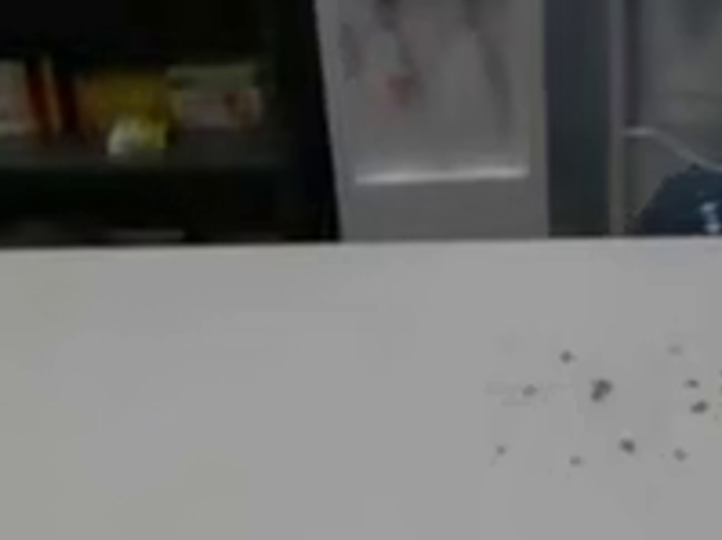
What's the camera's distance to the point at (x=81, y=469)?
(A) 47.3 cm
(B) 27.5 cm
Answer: A
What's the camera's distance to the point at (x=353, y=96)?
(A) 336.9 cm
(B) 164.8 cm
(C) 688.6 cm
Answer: B
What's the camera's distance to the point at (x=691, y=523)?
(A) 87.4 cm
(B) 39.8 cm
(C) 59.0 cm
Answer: B
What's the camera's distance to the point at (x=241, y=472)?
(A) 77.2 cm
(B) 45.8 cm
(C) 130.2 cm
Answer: B
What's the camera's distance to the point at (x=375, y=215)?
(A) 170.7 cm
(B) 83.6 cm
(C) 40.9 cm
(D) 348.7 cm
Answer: A
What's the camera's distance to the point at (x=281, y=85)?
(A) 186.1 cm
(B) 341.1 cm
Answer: A
